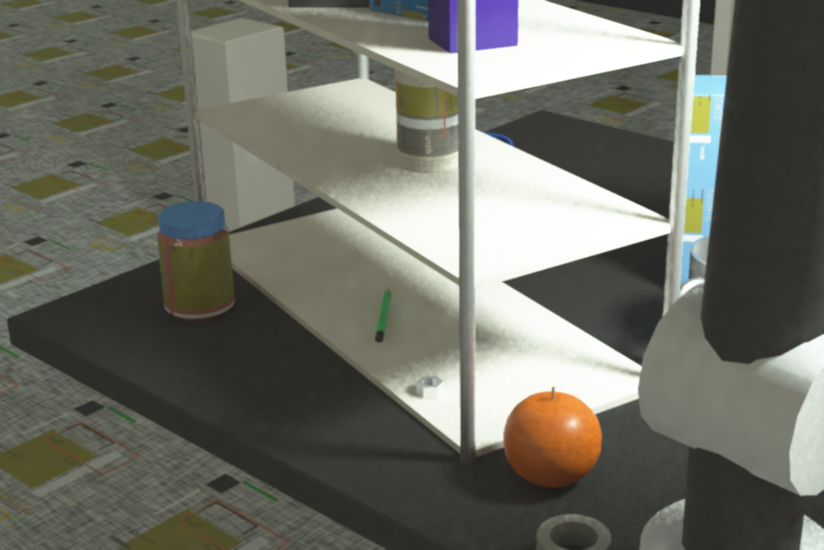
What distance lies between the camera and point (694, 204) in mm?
1224

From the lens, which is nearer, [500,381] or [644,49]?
[644,49]

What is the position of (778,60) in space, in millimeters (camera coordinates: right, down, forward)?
(190, -111, 692)

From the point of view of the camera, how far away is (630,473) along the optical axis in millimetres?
988

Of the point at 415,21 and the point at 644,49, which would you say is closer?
the point at 644,49

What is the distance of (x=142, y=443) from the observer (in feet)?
7.157

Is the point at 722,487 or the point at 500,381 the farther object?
the point at 500,381

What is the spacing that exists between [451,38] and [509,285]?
0.373 metres

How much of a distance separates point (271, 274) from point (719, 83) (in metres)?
0.461

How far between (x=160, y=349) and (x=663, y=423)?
0.534 meters

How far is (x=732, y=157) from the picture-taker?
730mm

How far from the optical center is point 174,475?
2091 millimetres

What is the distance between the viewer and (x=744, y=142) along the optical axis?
719 millimetres

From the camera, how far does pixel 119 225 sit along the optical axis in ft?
9.948

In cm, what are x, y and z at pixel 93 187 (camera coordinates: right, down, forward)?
(-77.5, -21.2, 325.6)

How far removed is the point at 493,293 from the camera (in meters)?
1.259

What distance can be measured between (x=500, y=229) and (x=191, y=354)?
31.4 centimetres
